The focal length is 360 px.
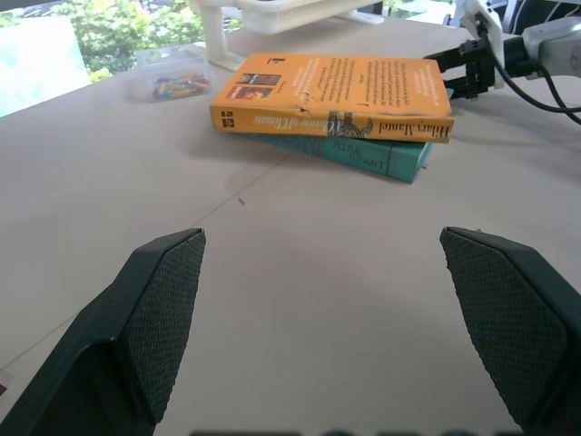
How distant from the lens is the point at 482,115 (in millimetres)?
425

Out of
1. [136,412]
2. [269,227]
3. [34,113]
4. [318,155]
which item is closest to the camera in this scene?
[136,412]

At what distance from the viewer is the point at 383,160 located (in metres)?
0.34

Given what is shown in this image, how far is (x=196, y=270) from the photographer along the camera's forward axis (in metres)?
0.10

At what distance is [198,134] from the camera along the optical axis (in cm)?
41.3

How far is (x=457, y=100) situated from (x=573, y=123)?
0.13m

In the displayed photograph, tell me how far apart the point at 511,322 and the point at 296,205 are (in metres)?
0.25

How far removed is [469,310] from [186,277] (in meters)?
0.07

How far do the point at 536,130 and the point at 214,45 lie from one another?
480 mm

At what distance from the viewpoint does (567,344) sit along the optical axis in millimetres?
58

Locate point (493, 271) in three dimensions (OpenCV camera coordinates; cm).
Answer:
(4.5, 1.1, 7.8)

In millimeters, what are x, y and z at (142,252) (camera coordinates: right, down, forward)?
(-32, 7, 77)

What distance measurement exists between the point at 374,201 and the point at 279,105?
0.13 m

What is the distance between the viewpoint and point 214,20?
55.9 cm

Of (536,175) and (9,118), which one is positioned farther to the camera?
(9,118)

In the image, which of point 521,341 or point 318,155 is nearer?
point 521,341

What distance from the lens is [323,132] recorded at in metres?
0.35

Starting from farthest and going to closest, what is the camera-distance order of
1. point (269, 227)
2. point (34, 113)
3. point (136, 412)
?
1. point (34, 113)
2. point (269, 227)
3. point (136, 412)

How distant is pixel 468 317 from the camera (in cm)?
8.7

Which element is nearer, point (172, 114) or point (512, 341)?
point (512, 341)

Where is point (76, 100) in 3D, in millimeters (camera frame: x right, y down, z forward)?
(-298, -168, 493)

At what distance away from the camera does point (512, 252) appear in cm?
7.5

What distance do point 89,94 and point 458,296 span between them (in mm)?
564
